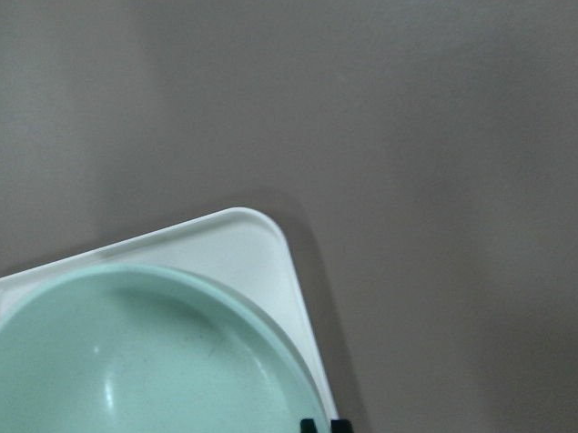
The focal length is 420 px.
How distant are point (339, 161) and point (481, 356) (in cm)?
14.7

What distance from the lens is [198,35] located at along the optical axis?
29.4cm

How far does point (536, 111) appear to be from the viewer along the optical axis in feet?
0.77

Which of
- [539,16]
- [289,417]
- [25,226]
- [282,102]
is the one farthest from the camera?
[25,226]

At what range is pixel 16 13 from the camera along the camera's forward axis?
344mm

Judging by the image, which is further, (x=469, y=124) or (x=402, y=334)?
(x=402, y=334)

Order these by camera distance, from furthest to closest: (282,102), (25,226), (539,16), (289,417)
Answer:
(25,226)
(282,102)
(539,16)
(289,417)

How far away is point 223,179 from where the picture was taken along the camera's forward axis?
298mm

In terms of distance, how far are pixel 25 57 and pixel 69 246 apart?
0.16 metres

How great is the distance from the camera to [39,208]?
354 mm

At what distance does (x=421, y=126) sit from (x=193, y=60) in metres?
0.16

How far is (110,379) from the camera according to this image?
0.693ft

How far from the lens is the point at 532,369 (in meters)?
0.25

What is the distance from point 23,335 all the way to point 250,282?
0.453 feet

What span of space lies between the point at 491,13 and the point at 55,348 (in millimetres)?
293

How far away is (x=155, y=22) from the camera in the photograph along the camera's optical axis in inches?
11.97

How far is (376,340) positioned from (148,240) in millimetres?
179

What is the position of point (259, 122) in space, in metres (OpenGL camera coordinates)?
(-0.020, 0.064, -0.285)

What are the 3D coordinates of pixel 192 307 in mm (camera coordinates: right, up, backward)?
(-48, -45, -209)

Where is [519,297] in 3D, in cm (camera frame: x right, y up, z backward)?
(13.4, -4.7, -24.5)

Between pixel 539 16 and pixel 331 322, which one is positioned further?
pixel 331 322

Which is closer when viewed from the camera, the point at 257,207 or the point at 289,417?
the point at 289,417

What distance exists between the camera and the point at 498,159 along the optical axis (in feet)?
0.79
